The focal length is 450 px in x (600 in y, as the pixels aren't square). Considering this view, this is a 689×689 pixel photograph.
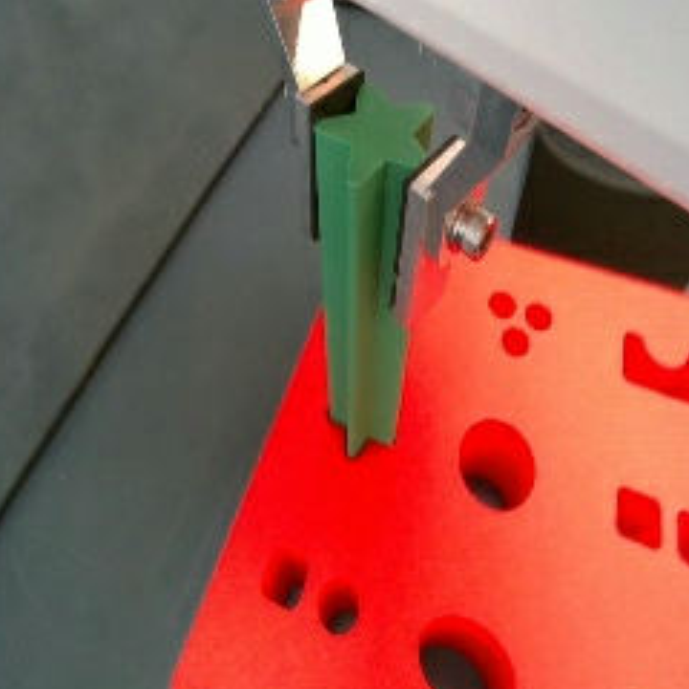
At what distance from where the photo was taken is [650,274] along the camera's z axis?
307mm

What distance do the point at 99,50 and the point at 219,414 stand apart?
222mm

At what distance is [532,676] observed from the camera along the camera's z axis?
170 millimetres

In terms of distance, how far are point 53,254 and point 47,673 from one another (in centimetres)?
18.6

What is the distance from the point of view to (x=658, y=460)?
206mm

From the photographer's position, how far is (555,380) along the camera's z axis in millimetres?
228

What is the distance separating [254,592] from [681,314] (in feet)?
0.805

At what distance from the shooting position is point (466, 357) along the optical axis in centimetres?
23.8

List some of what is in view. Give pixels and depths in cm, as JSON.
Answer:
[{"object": "red block", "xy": [558, 549], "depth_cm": 19.1}]

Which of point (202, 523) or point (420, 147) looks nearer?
point (420, 147)

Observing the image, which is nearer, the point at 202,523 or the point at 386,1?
the point at 386,1

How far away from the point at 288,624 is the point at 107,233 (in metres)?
0.245

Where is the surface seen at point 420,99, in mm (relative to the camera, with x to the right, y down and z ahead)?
(73, -177, 431)

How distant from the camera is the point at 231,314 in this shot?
1.058ft

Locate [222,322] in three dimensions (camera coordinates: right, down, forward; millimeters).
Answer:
(-87, -11, 320)

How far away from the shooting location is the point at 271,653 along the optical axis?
0.178 m

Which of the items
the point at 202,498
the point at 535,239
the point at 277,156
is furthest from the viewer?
the point at 277,156

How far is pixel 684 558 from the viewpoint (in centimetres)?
20.5
